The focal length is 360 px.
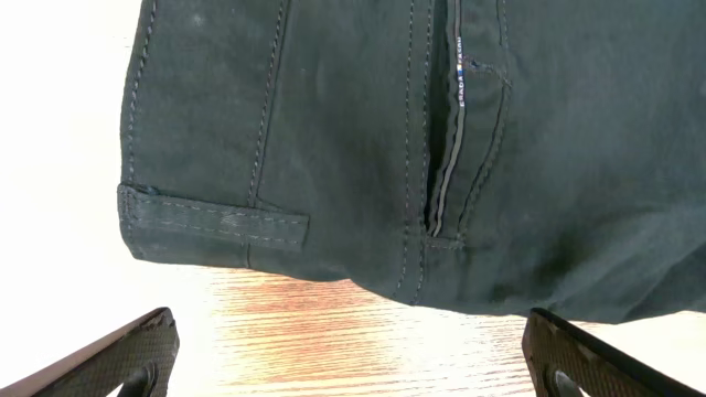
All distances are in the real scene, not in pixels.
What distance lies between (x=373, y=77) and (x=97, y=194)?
11.7 cm

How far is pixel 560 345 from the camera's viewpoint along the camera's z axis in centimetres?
7.9

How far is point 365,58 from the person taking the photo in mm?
150

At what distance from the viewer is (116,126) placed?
0.13 metres

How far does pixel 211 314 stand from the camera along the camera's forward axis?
15.7 centimetres

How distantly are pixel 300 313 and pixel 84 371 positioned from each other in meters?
0.11

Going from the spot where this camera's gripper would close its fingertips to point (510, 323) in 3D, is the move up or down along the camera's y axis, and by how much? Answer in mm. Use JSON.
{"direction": "down", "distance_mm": 41}

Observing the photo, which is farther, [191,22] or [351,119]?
[351,119]

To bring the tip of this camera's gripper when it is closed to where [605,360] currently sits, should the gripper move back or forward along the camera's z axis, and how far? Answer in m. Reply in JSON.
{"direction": "back", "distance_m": 0.029}

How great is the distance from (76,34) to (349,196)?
0.372 ft

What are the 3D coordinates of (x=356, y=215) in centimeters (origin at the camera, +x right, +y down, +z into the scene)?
(0.1, 0.7, 16.0)

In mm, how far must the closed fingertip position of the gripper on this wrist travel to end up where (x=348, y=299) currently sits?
82

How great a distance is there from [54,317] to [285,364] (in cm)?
9.7

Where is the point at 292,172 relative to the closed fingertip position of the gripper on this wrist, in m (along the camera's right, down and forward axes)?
(-0.025, -0.045, 0.055)

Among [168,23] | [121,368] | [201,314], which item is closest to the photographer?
[121,368]

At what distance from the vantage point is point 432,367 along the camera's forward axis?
0.667ft

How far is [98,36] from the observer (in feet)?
0.40

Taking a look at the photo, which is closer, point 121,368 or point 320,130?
point 121,368

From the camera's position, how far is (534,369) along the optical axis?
0.297ft

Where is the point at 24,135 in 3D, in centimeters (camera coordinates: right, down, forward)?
(-11.4, -2.2, 12.2)

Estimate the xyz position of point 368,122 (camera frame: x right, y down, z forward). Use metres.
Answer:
(0.006, -0.033, 0.156)

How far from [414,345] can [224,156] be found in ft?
0.46

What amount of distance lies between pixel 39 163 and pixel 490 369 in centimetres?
24.5

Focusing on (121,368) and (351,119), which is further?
(351,119)

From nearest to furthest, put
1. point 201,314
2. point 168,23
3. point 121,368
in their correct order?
point 121,368
point 168,23
point 201,314

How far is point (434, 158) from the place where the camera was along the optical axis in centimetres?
16.5

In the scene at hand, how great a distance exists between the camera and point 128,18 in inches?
4.85
